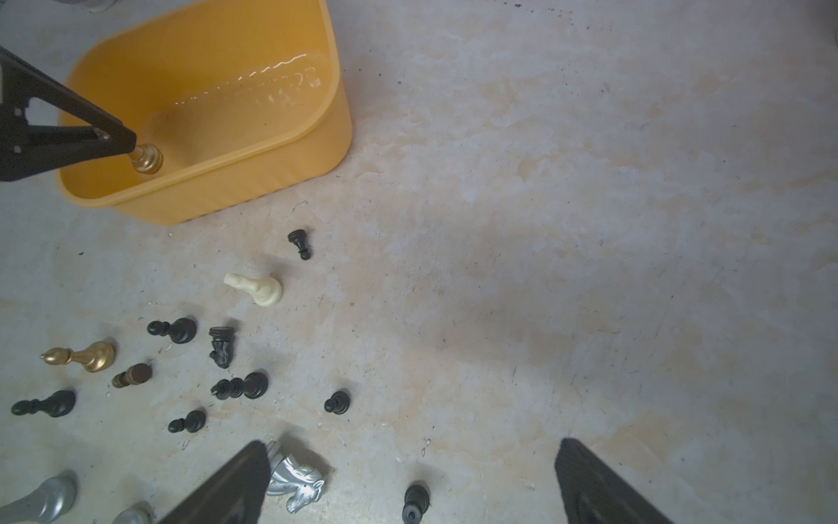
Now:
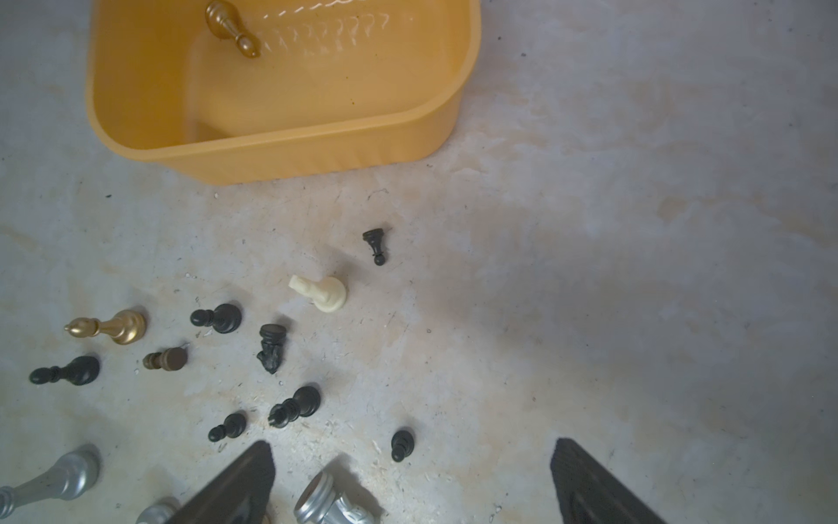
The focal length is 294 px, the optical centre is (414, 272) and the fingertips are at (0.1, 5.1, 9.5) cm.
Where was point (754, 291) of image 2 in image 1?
[601, 216]
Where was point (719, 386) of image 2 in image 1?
[589, 295]
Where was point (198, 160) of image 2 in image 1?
[143, 199]
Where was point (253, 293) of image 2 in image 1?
[205, 306]
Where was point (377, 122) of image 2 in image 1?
[272, 141]
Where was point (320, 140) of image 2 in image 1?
[235, 165]
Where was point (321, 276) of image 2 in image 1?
[259, 278]
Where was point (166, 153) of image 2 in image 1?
[116, 197]
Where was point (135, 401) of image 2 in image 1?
[107, 420]
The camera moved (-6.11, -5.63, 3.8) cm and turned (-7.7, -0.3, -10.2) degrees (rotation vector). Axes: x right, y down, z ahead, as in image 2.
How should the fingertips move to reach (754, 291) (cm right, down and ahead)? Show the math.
In image 1: (601, 216)
Lens distortion: small
Corrected for the turn = (601, 216) rotated by (7.7, 0.3, 10.2) degrees = (619, 210)
Shift in x = 619 - 754 = -135 px
Pixels from centre = 619 - 414 = 205 px
Depth = (focal length * move right - pixels from centre * move ahead) / shift = (294 * (-6.11) - 205 * 3.8) / (-135) = (-1796.34 - 779) / (-135) = -2575.34 / (-135) = 19.1 cm
Right of the camera ≈ 22.2 cm
Down from the camera ≈ 1.1 cm
From the fingertips = (right, down, depth) - fingertips = (22.2, 1.1, 19.1) - (0.1, 5.1, 9.5) = (22.1, -4.0, 9.6) cm
Between the fingers? no
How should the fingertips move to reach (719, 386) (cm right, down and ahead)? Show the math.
In image 1: (589, 295)
Lens distortion: small
Corrected for the turn = (589, 295) rotated by (7.7, 0.3, 10.2) degrees = (586, 286)
Shift in x = 586 - 719 = -133 px
Pixels from centre = 586 - 414 = 172 px
Depth = (focal length * move right - pixels from centre * move ahead) / shift = (294 * (-6.11) - 172 * 3.8) / (-133) = (-1796.34 - 653.6) / (-133) = -2449.94 / (-133) = 18.4 cm
Right of the camera ≈ 19.2 cm
Down from the camera ≈ 6.6 cm
From the fingertips = (right, down, depth) - fingertips = (19.2, 6.6, 18.4) - (0.1, 5.1, 9.5) = (19.1, 1.5, 8.9) cm
Between the fingers? no
